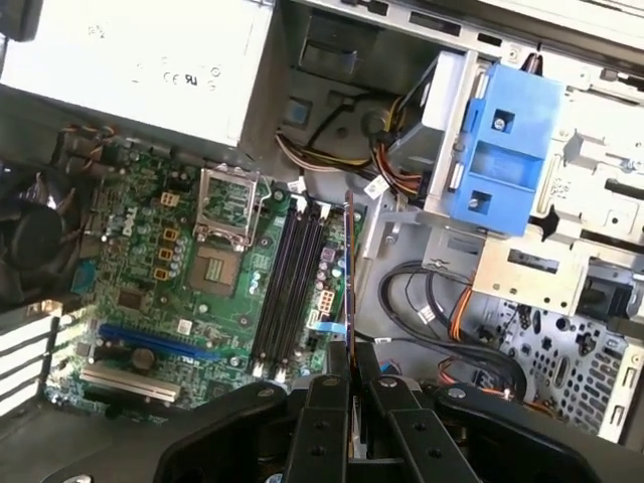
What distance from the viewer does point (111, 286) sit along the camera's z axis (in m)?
0.359

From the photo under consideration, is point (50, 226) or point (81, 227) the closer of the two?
point (50, 226)

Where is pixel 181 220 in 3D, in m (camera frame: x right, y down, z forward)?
(-0.126, -0.023, 0.354)

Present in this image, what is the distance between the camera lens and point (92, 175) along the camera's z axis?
323 millimetres

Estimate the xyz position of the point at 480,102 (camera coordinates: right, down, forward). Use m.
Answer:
(0.082, -0.075, 0.206)

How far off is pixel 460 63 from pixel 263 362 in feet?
0.912

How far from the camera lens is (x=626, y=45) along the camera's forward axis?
198 mm

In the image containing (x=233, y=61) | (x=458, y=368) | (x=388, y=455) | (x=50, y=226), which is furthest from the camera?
(x=458, y=368)

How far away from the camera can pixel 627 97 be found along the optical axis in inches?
8.30

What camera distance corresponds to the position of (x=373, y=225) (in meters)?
0.366

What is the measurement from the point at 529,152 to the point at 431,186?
0.175 ft

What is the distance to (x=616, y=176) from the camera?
0.216 meters

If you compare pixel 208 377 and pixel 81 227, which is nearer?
pixel 81 227

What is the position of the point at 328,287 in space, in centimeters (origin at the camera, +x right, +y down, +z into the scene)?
(0.5, 3.7, 35.9)

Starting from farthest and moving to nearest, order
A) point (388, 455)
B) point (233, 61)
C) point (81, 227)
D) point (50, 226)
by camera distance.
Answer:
point (81, 227), point (50, 226), point (233, 61), point (388, 455)

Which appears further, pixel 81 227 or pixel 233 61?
pixel 81 227

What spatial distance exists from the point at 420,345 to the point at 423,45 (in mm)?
249

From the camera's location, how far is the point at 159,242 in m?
0.356

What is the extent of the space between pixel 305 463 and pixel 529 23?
0.737 feet

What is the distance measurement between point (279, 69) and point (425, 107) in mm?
113

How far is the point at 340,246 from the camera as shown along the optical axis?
1.183 feet

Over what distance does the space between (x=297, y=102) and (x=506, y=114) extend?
205mm

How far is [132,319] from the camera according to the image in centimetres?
36.2
